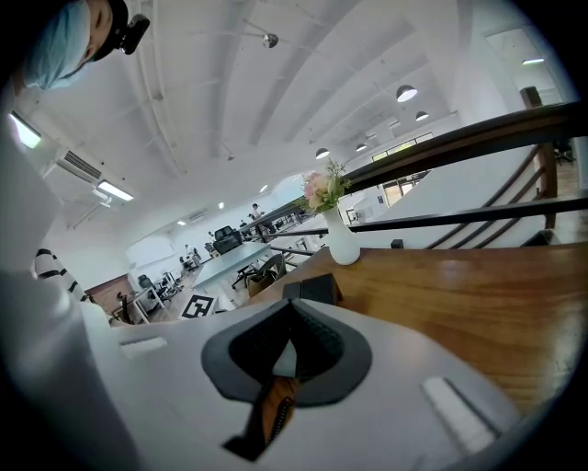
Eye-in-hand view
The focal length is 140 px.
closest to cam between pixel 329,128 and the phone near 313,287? The phone near 313,287 is in front.
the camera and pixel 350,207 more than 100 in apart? yes
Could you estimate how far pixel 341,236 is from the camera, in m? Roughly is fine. Maybe 0.52 m.
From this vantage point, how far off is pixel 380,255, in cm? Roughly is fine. Roughly 49 cm.
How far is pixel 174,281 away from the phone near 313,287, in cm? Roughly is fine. Close to 831 cm.
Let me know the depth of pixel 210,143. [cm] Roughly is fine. It's about 346 cm away.
